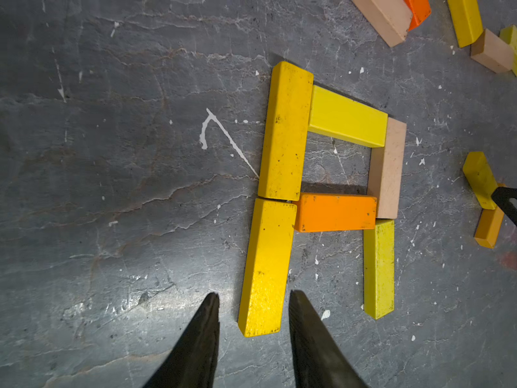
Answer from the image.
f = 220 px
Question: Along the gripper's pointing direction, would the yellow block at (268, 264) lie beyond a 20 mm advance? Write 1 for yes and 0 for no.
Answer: 1

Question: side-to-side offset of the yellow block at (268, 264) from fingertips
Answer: 10 mm to the right

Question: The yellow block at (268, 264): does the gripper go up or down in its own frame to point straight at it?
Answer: down

